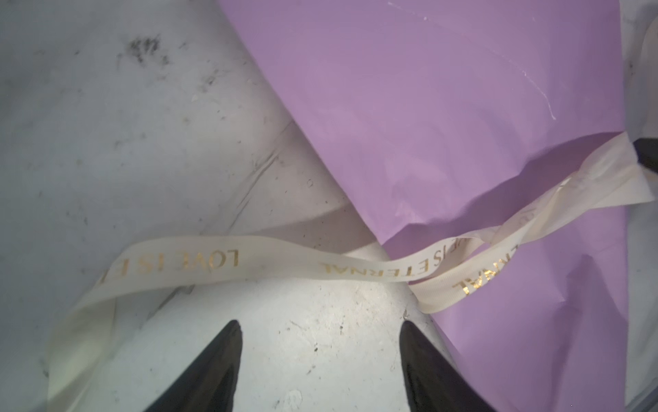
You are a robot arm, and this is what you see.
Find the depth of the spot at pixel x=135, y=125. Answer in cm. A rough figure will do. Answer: It's about 13 centimeters away.
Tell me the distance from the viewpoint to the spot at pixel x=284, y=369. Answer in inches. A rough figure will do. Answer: Roughly 6 inches.
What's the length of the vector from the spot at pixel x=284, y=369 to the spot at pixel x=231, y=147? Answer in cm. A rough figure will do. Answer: Just about 14 centimeters.
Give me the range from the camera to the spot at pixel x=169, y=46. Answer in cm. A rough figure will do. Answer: Somewhere near 14 centimeters.
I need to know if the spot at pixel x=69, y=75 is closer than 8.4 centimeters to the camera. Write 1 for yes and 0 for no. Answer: 0
